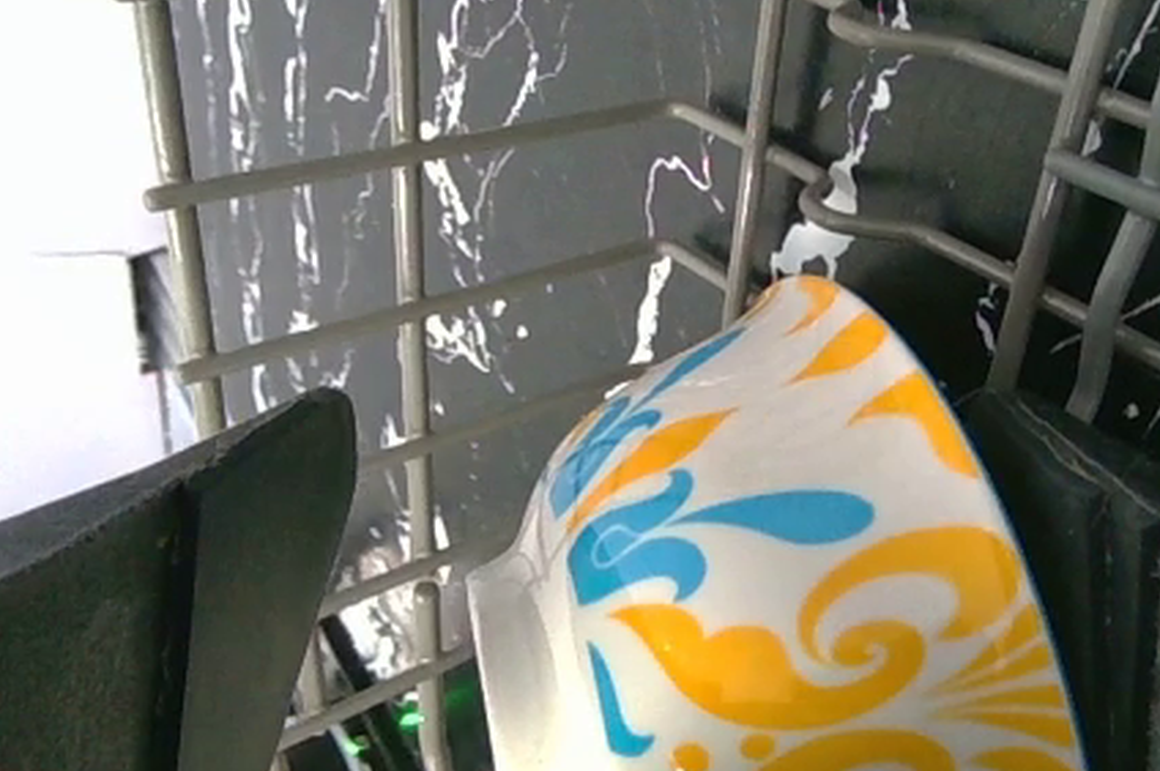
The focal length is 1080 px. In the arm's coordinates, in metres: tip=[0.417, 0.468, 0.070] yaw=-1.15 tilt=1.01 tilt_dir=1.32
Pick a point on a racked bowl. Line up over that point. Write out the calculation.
Racked bowl: at (800, 687)
Where the gripper would land: (663, 407)
Offset right in the picture ≈ 0.049 m
Offset up in the picture ≈ -0.006 m
Picture right, in the arm's axes = (cos(yaw), sin(yaw)) = (cos(-1.15), sin(-1.15)) = (0.408, -0.913)
Picture up, in the arm's axes = (-sin(yaw), cos(yaw)) = (0.913, 0.408)
Move = offset right × picture right + offset up × picture up = 0.049 × (0.408, -0.913) + (-0.006) × (0.913, 0.408) = (0.015, -0.047) m
Target = tip + move = (0.417, 0.468) + (0.015, -0.047) = (0.432, 0.421) m
Length of the move = √(0.015² + (-0.047)²) = 0.049 m
Lined up already (within 0.02 m)? 0.049 ≥ 0.02, so no
